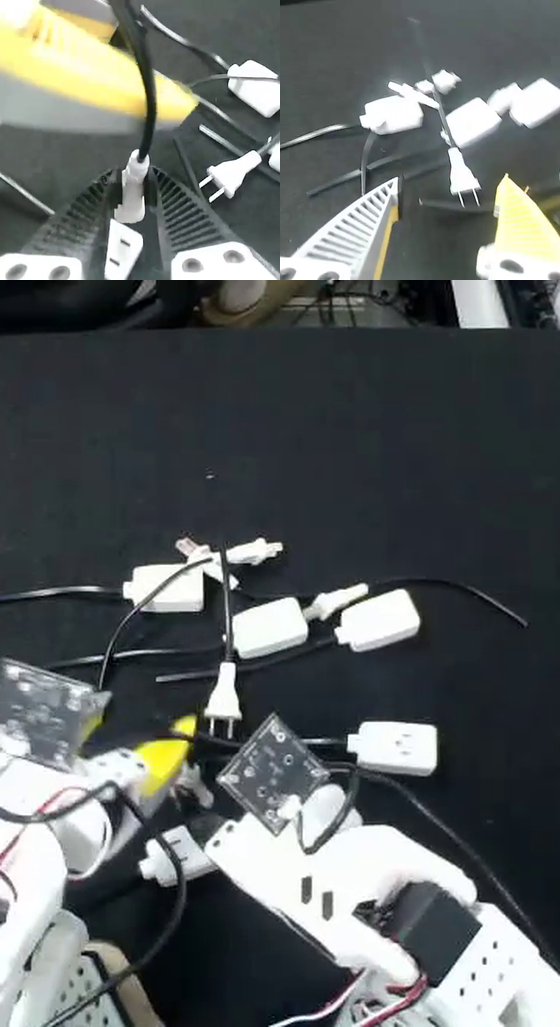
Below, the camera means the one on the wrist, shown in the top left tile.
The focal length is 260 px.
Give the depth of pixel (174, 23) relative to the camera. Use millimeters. 304
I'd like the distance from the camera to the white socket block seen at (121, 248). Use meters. 0.175
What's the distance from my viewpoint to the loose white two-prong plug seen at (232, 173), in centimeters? 19.4
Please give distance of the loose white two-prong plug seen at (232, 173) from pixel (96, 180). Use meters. 0.119
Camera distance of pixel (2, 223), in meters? 0.190
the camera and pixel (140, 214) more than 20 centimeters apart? No
